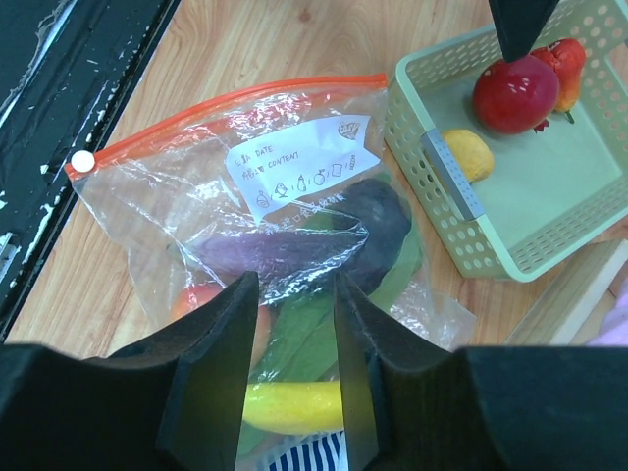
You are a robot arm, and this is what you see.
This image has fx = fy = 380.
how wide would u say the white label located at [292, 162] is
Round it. About 0.05 meters across.
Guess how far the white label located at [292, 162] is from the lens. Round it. About 0.28 meters.
